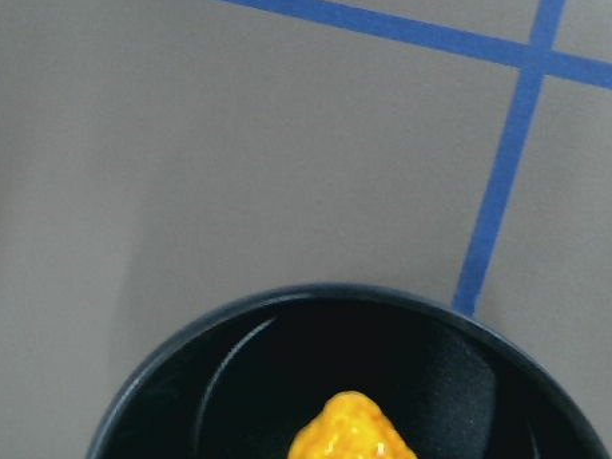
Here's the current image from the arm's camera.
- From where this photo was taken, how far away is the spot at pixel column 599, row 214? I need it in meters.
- around 0.257 m
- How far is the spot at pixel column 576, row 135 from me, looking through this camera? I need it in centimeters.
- around 25.9 cm
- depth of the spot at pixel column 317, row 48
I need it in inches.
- around 10.8 in
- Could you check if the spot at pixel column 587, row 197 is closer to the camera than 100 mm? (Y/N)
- N
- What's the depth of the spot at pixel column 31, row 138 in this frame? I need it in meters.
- around 0.296 m
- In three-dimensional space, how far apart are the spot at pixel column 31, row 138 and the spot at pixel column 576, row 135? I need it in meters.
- around 0.247 m
